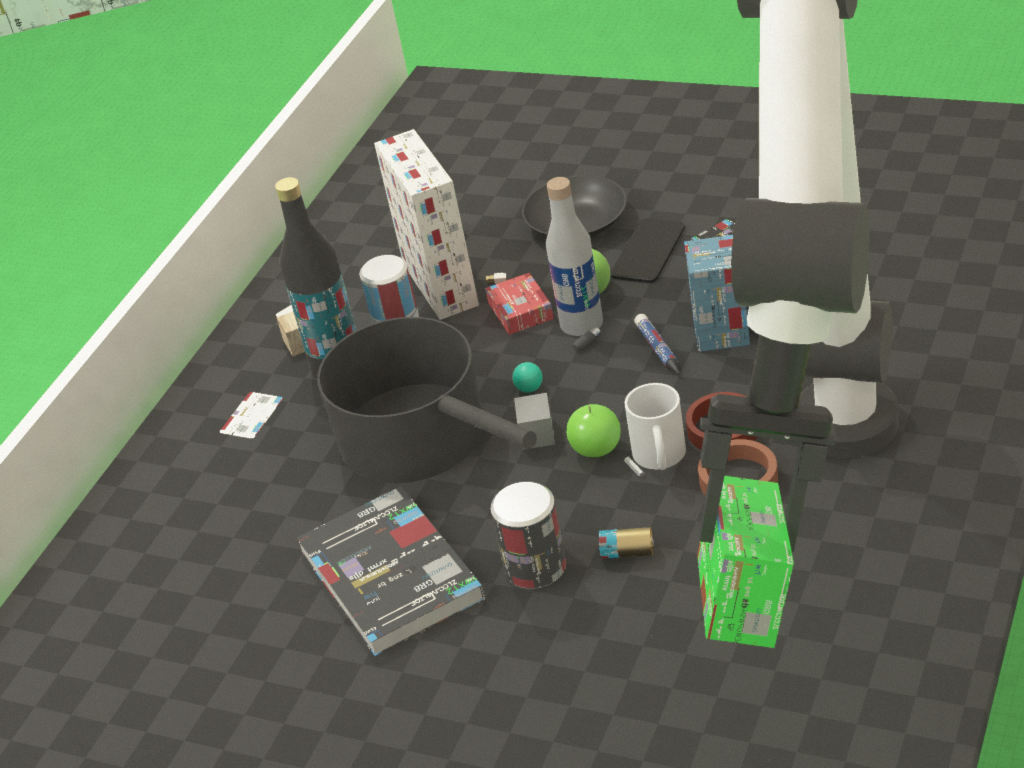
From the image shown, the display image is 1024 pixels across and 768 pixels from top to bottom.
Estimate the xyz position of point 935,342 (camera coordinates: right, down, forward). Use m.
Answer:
(0.551, -0.054, 2.383)

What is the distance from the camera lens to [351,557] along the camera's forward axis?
220.9 cm

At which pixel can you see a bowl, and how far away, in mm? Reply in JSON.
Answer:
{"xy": [589, 203], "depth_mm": 2743}

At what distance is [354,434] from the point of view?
7.550 feet

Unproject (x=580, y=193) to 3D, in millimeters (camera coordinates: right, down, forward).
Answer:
(103, -286, 2753)

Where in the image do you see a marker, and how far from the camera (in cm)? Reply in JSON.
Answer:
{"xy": [657, 342], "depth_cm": 244.5}

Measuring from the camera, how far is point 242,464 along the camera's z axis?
2413mm

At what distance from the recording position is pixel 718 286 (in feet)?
7.791

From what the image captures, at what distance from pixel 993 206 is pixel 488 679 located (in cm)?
105.9

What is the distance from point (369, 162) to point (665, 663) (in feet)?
3.914

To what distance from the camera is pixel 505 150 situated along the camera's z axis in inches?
114.35

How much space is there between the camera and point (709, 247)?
2.397 m

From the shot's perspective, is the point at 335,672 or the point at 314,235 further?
the point at 314,235

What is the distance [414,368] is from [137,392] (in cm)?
40.0

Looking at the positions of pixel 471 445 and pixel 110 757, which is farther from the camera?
pixel 471 445

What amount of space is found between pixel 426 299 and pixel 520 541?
0.622 metres

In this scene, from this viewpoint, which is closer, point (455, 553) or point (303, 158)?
point (455, 553)

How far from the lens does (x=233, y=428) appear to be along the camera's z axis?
8.112 feet

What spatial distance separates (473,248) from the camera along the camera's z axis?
271.1 centimetres
